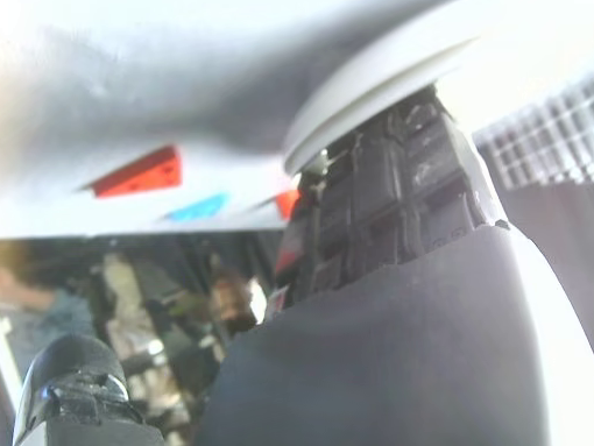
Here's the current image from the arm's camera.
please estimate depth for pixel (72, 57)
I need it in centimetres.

11.8 centimetres

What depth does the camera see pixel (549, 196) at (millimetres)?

836 millimetres

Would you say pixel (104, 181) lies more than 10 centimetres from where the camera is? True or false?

true

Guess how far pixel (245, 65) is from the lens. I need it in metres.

0.161 metres

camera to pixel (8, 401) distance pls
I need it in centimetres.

45.1 centimetres

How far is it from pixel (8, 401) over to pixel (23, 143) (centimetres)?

44.4 centimetres

